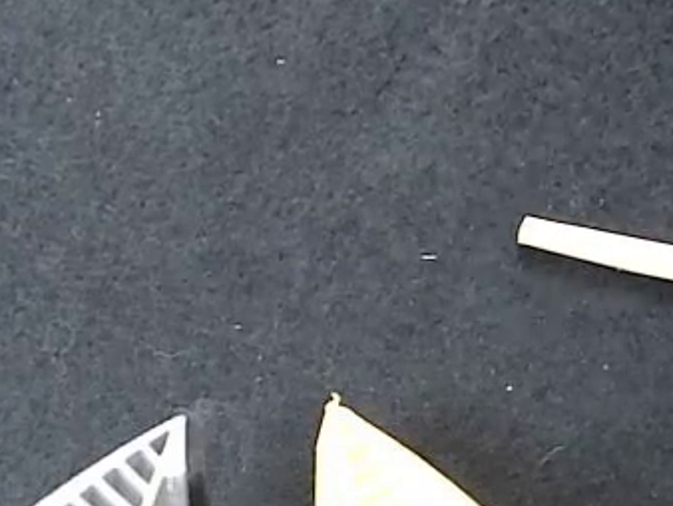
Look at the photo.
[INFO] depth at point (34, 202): 16 centimeters
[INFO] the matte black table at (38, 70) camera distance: 16 centimeters
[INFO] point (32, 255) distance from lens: 15 centimeters
